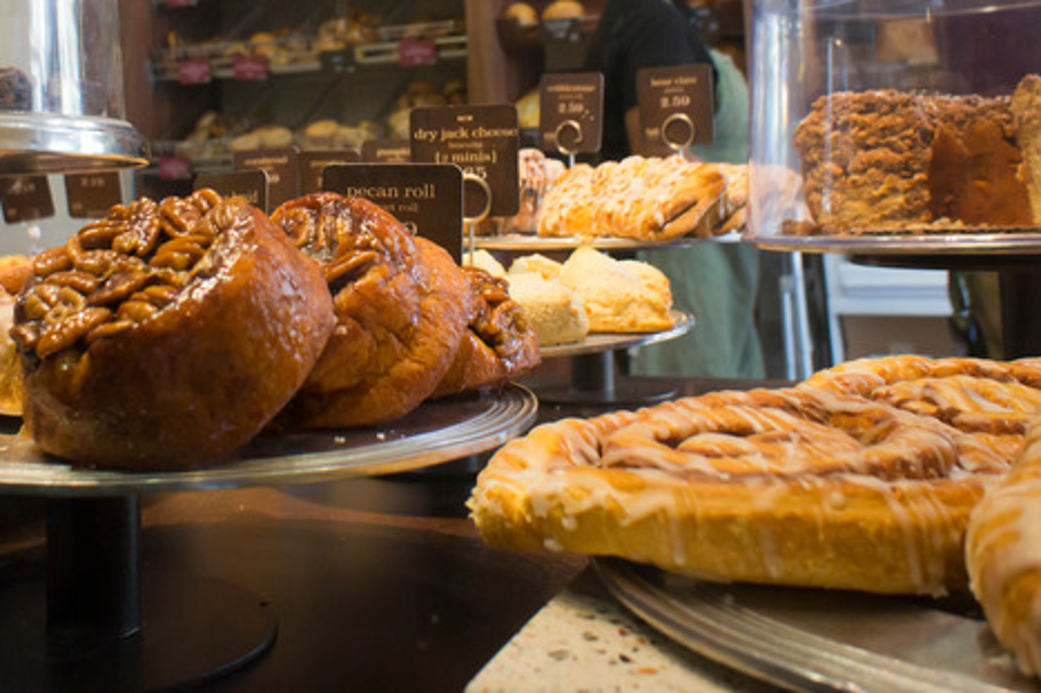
how wide would u say the pecan roll seen at (168, 333) is
Report lengths in inches. Return JSON.
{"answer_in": 4.9}
